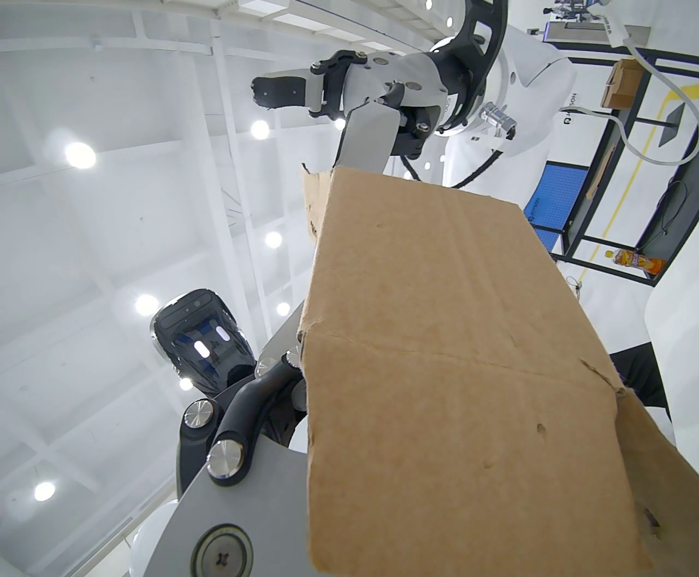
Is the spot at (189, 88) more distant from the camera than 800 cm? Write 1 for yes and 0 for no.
0

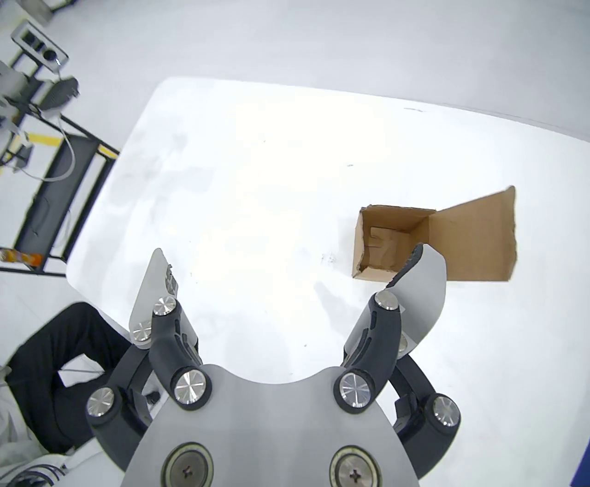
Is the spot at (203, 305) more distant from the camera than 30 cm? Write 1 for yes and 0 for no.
1

